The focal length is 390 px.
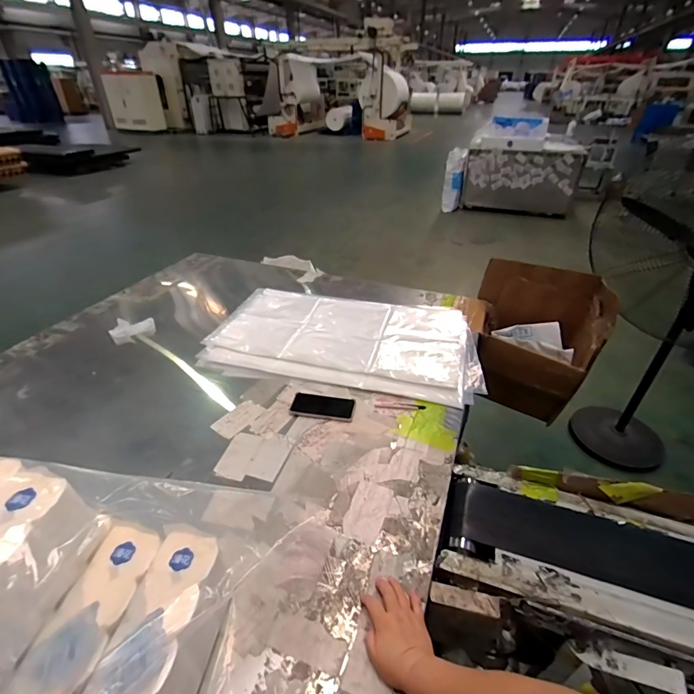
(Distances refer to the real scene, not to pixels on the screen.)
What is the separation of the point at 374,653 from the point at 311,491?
305 mm

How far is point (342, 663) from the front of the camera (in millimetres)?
571

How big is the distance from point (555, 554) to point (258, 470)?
0.617 meters

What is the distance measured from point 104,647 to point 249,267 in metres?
1.401

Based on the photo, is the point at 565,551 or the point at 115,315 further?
the point at 115,315

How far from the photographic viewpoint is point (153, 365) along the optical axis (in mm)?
1226

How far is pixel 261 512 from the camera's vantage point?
2.527ft

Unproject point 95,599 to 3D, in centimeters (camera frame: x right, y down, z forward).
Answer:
(-34.4, 34.5, 52.6)

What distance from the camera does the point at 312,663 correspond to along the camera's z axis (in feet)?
1.875

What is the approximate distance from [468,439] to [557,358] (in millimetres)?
709

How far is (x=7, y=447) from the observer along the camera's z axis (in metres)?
0.899

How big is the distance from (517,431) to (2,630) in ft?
6.042

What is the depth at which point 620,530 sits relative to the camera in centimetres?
72.6

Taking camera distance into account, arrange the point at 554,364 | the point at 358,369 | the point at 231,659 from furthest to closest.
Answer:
1. the point at 554,364
2. the point at 358,369
3. the point at 231,659

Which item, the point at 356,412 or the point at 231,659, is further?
the point at 356,412

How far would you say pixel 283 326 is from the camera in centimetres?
127.2

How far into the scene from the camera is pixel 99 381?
1.109 m

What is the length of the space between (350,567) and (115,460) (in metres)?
0.596

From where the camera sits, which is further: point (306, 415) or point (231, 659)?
point (306, 415)

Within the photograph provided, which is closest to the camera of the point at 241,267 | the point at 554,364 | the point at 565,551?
the point at 565,551

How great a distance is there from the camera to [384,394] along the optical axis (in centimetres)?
104.3

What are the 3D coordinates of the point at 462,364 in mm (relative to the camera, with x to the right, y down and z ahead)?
(343, 51, 1140)

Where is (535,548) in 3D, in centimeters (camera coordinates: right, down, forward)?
(36.3, 38.7, 74.0)
